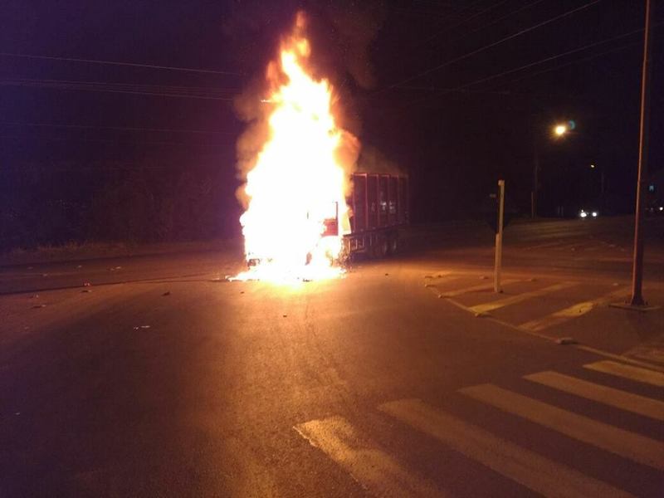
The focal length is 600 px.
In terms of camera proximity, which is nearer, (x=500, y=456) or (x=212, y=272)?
(x=500, y=456)

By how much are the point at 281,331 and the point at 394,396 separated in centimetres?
391

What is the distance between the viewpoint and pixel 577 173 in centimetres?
6575

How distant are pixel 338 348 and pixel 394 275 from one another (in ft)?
31.4

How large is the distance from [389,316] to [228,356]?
3.87 m

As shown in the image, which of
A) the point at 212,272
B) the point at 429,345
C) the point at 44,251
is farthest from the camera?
the point at 44,251

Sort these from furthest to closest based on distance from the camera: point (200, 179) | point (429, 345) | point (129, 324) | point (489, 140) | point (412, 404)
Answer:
point (489, 140), point (200, 179), point (129, 324), point (429, 345), point (412, 404)

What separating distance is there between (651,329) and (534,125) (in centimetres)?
4122

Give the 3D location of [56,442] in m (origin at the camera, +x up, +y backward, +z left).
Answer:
(-1.74, -5.43, 2.47)

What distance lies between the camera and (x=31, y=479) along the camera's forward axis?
4.68 metres

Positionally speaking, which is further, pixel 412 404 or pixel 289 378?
pixel 289 378

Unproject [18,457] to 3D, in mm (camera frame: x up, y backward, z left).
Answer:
(-1759, -5098, 2641)

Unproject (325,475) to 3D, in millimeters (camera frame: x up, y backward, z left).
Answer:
(-1722, -4605, 47)

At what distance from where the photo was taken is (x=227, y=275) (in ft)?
63.0

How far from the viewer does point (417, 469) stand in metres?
4.68

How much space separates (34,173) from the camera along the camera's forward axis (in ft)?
99.8

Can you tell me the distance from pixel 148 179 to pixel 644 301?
27.0 m

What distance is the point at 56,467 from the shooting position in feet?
16.0

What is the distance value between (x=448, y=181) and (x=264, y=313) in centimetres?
4686

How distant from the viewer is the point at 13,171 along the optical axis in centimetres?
2991

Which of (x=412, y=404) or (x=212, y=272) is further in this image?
(x=212, y=272)

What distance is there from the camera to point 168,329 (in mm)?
10594

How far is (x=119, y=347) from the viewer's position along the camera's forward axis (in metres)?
9.22
